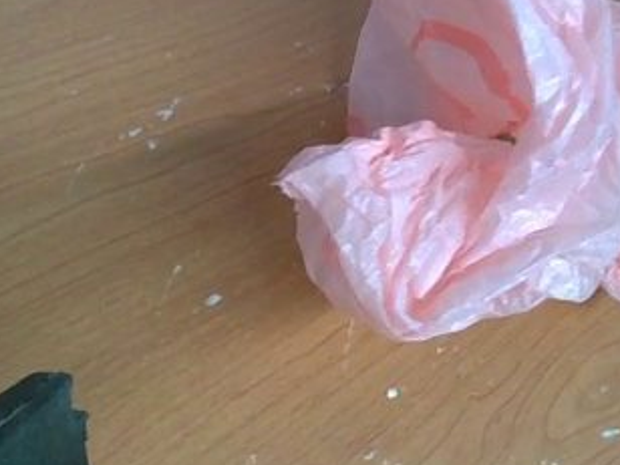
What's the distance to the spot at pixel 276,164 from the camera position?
34.8cm
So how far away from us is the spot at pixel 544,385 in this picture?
34.7cm
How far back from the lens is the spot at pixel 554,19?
25.1cm
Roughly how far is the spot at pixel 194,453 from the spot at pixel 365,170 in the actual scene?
11.9cm
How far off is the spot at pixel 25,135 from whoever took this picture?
31.4cm
